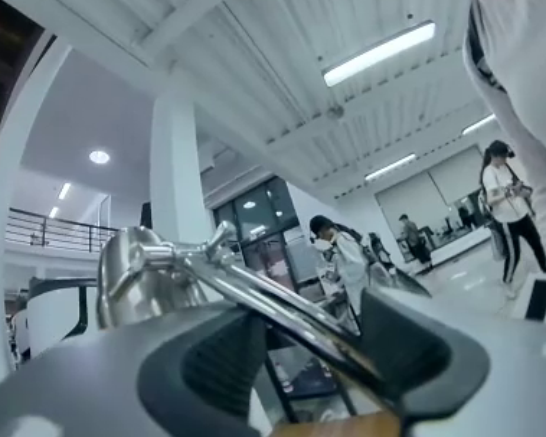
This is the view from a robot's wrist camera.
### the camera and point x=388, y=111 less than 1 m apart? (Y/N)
N

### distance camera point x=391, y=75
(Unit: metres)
1.93 m

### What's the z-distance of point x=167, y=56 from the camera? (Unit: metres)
1.35 m

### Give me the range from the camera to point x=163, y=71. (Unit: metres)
1.32 m

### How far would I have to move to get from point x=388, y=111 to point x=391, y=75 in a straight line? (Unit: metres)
0.65 m

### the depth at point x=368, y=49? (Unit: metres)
1.28 m

